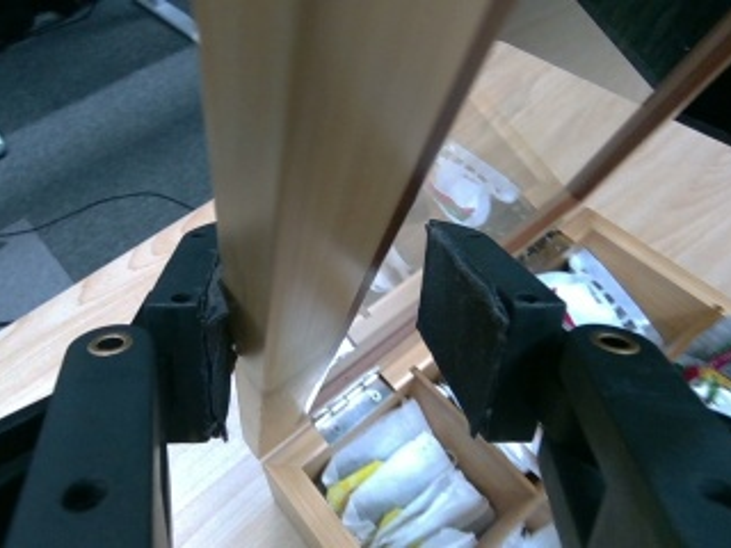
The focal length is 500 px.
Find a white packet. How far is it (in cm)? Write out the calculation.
Location: (398, 428)
Edge pixels: (323, 479), (421, 412)
Apparent size = √((421 - 323)² + (479 - 412)²) = 119 px
Actual size ≈ 5.6 cm
Distance from the camera = focal length · actual size / apparent size = 500 · 5.6 / 119 = 23.5 cm
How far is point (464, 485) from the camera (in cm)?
22.0
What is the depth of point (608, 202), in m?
0.382
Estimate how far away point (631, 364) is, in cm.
6.8
